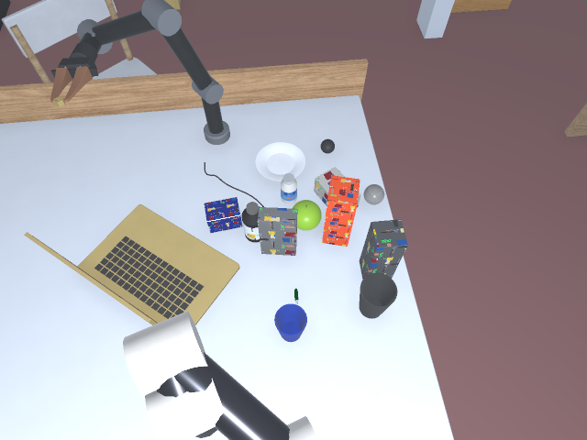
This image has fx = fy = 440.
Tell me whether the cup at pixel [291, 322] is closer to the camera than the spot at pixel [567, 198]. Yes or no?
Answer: Yes
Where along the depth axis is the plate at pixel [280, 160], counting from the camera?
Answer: 1.291m
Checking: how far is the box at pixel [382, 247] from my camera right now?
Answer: 0.927m
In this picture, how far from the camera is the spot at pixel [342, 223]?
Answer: 1.052m
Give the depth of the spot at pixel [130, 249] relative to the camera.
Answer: 1.126m
